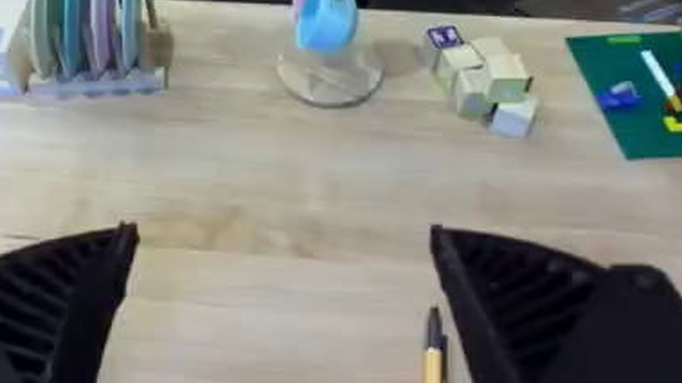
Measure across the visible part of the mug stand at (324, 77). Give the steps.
Actual span ≈ 9.7 cm
Edges: (282, 81), (382, 72)
Apparent span = √((382 - 282)² + (81 - 72)²) = 100 px
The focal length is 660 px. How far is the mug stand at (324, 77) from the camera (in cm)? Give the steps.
Depth = focal length · actual span / apparent span = 660 · 9.7 / 100 = 64.0 cm
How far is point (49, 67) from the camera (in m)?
0.596
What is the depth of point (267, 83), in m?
0.638
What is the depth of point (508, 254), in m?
0.160
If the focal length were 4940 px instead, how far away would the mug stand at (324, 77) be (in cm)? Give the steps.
Depth = focal length · actual span / apparent span = 4940 · 9.7 / 100 = 479.2 cm
